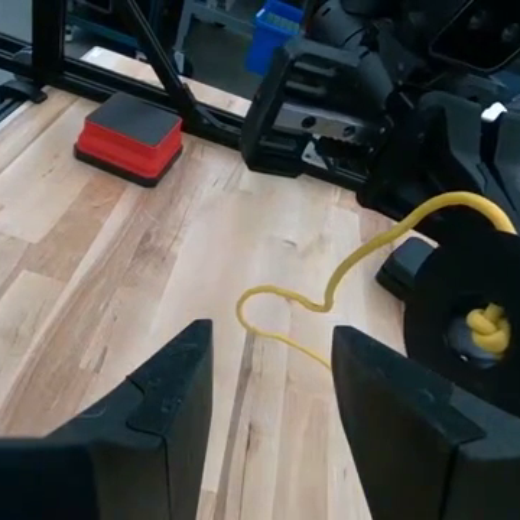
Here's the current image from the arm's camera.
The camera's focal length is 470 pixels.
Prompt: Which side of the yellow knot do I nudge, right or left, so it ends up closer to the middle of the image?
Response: Right

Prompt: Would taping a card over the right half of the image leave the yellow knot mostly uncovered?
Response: No

